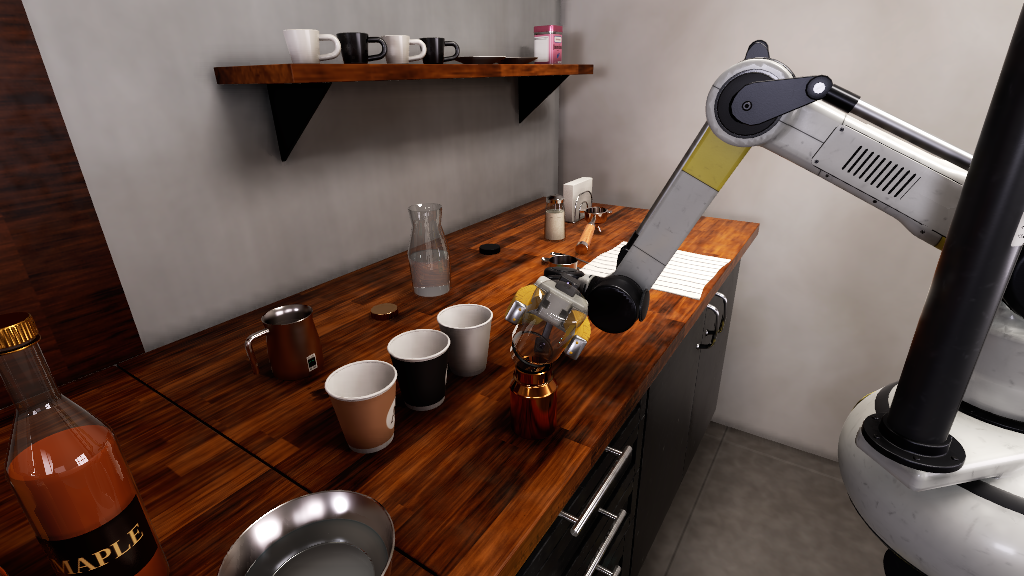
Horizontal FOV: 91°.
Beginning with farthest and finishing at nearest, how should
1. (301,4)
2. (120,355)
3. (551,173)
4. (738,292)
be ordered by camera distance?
1. (551,173)
2. (738,292)
3. (301,4)
4. (120,355)

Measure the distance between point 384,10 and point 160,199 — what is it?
694mm

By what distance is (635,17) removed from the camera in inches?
69.33

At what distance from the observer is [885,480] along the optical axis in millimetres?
613

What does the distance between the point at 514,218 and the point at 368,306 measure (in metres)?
0.782

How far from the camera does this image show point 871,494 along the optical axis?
629 millimetres

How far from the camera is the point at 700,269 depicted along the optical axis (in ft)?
4.187

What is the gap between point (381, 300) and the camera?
1143 mm

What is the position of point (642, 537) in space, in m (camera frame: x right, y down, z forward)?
(0.329, 0.630, 1.271)

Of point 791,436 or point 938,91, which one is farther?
point 791,436

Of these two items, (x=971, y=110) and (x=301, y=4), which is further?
(x=971, y=110)

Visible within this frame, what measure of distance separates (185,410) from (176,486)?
0.182 meters

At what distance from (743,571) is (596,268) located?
1021 millimetres

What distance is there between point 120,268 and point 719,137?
99.6 cm

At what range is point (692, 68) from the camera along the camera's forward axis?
171.6 centimetres

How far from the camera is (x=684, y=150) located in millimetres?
1820

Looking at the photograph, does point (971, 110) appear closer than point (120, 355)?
No

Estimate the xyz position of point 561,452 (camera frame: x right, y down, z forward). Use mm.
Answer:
(66, 220, 673)

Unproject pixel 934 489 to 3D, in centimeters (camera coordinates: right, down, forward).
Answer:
(47.7, 22.8, 56.9)

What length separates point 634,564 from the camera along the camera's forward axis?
1.256 metres

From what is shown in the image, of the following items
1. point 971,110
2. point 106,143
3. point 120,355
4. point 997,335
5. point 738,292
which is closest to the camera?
point 997,335

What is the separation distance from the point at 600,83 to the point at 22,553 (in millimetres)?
1931

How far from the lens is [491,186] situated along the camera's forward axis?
1.757m
